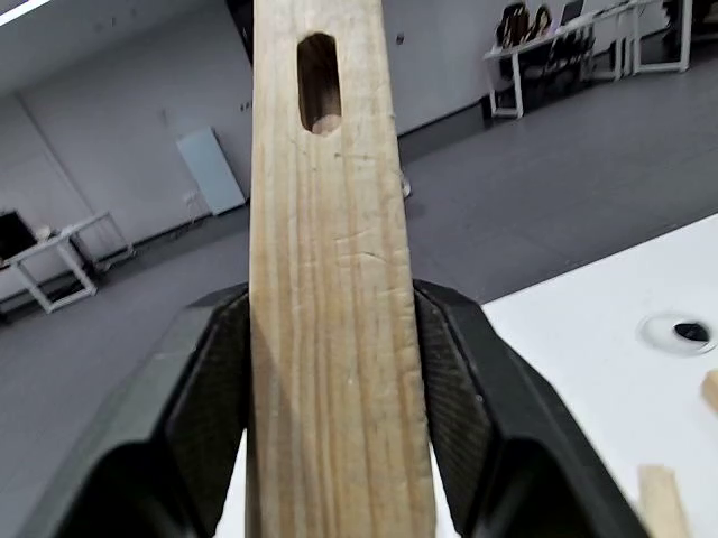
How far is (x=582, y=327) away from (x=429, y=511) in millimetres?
423

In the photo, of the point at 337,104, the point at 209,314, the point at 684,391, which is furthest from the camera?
the point at 684,391

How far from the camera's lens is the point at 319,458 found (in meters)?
0.07

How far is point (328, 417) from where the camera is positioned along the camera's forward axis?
0.245 feet

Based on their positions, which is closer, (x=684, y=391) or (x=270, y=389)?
(x=270, y=389)

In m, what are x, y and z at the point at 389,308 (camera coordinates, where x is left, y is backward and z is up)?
(-0.008, -0.079, -0.006)

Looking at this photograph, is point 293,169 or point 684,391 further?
point 684,391

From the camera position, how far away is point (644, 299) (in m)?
0.41

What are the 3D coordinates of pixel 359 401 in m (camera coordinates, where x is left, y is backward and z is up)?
(-0.001, -0.075, -0.026)

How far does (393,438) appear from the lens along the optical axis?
73 mm

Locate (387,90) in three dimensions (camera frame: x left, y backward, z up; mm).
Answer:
(-8, -90, 51)

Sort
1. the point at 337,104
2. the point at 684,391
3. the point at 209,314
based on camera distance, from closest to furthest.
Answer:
the point at 209,314, the point at 337,104, the point at 684,391

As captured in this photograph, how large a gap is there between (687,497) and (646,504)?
0.03 meters

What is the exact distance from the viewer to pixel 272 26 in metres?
0.09

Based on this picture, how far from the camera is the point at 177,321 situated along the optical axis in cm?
6.9

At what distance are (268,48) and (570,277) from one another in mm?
527

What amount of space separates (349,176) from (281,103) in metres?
0.03

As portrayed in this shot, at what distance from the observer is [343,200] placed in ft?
0.28

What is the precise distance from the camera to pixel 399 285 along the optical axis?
80 mm

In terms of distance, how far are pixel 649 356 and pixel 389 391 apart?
39.5 cm

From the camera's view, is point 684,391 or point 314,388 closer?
point 314,388

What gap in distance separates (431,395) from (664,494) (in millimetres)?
287

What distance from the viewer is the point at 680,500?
23.0 cm
